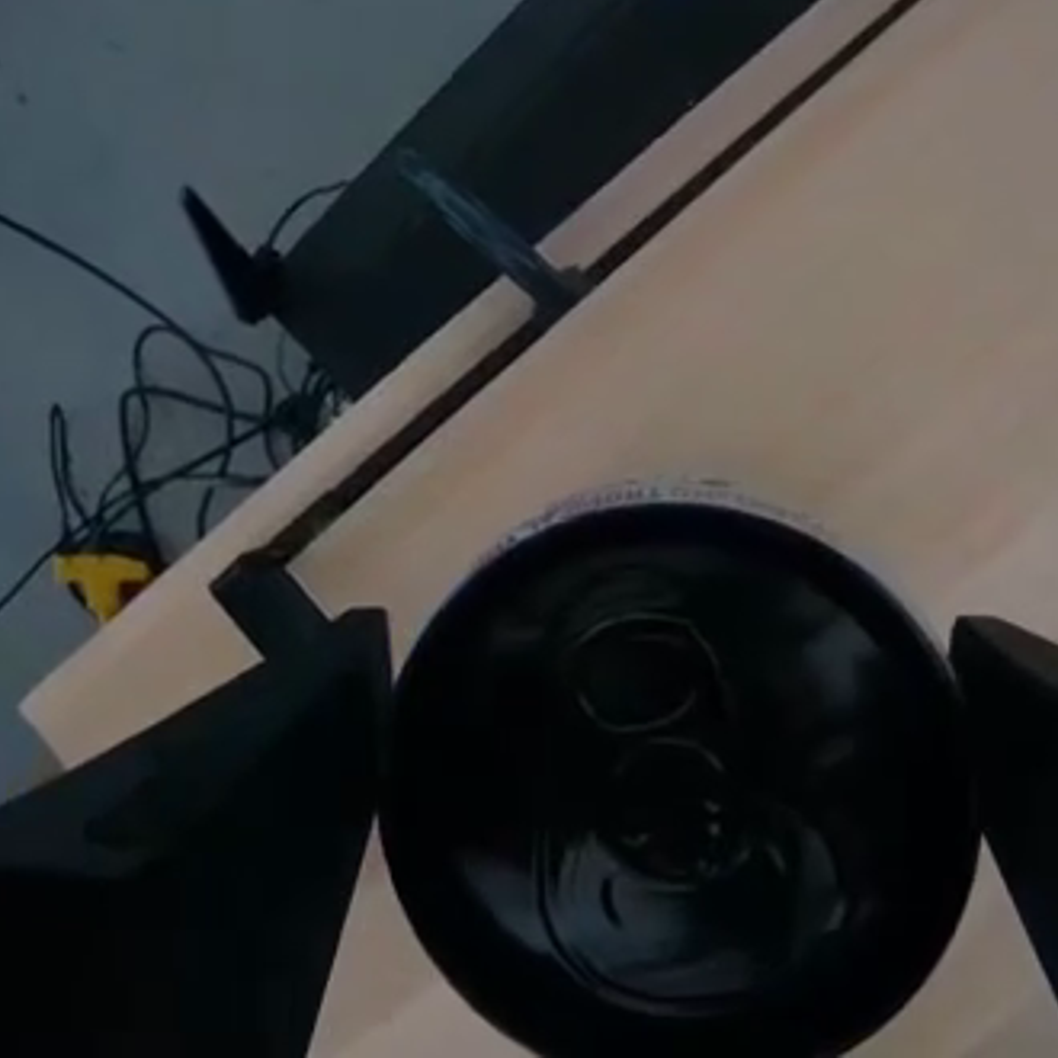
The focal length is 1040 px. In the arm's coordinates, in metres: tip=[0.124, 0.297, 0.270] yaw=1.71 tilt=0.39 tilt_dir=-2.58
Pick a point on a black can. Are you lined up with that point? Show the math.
Black can: at (678, 806)
Spot straight below the gripper: (699, 672)
Gap right in the picture ≈ 0.000 m
Gap up in the picture ≈ -0.009 m
Picture right, in the arm's axes = (cos(yaw), sin(yaw)) = (cos(1.71), sin(1.71)) = (-0.139, 0.990)
Picture up, in the arm's axes = (-sin(yaw), cos(yaw)) = (-0.990, -0.139)
Move = gap right * picture right + gap up * picture up = 0.000 * (-0.139, 0.990) + (-0.009) * (-0.990, -0.139) = (0.009, 0.001) m
Goal = tip + move = (0.124, 0.297) + (0.009, 0.001) = (0.133, 0.298) m
Length of the move = sqrt(0.009^2 + 0.001^2) = 0.009 m
Lined up (within 0.02 m)? 0.009 < 0.02, so yes
